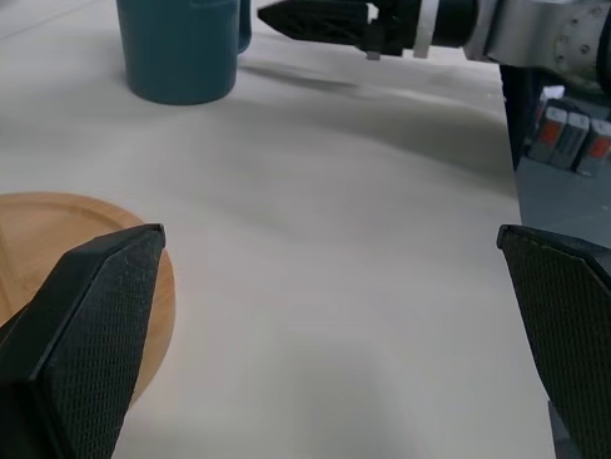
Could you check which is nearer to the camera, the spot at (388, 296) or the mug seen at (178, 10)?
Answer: spot at (388, 296)
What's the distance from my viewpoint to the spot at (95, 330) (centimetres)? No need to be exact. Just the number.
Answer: 7
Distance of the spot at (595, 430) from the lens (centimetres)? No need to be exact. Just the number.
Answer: 7
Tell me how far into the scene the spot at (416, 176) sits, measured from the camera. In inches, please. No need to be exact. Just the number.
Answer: 11
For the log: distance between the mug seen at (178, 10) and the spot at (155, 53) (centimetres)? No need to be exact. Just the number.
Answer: 3
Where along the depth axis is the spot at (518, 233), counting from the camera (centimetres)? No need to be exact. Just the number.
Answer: 10
